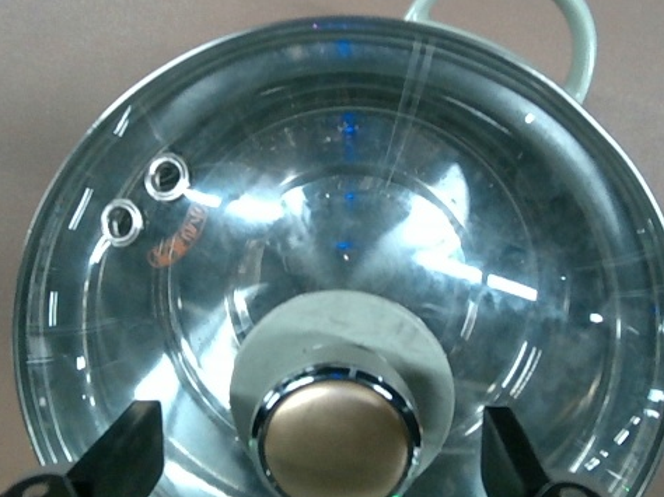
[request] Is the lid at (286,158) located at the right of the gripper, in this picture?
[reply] Nope
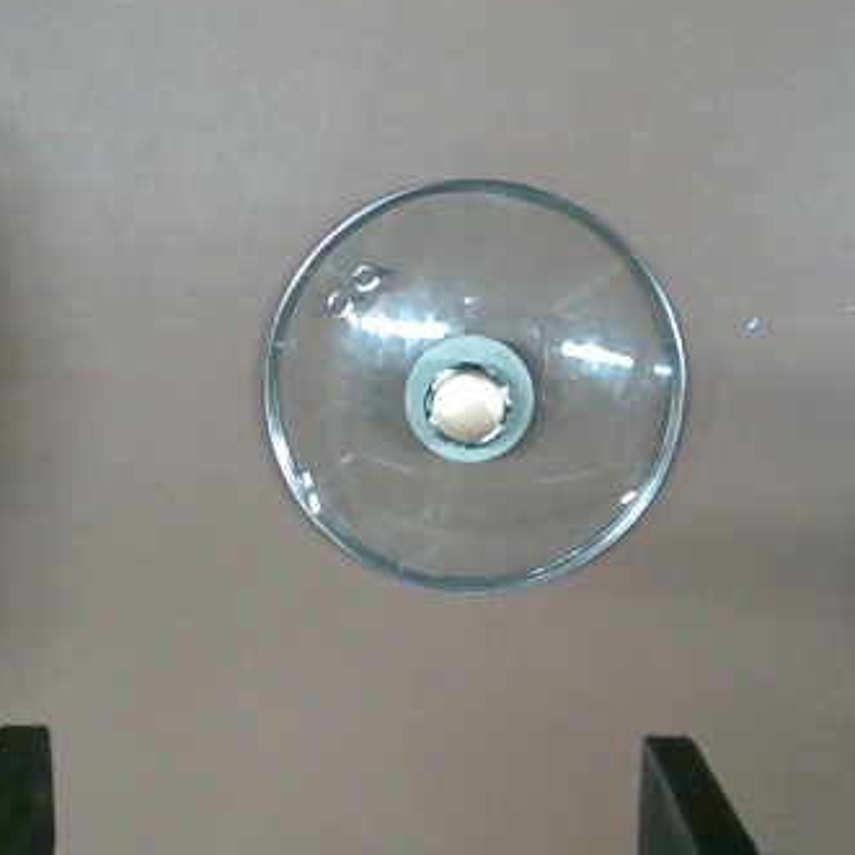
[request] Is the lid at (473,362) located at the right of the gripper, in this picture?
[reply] Yep
